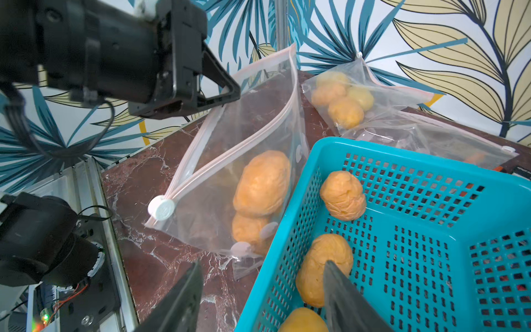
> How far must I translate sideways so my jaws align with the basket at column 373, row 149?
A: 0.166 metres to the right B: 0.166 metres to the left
A: 0.166 metres to the right
